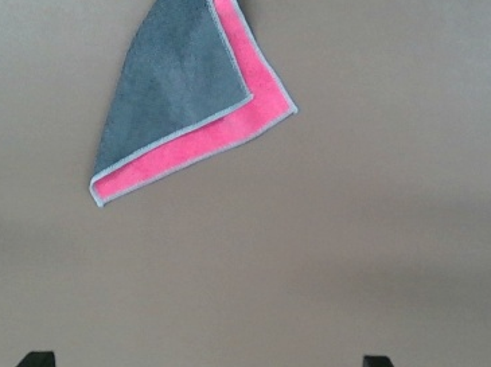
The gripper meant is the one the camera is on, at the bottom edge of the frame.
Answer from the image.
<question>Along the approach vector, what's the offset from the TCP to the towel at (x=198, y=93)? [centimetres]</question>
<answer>Approximately 38.2 cm</answer>
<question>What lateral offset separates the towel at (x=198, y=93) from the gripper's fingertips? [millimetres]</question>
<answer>Left by 36 mm</answer>
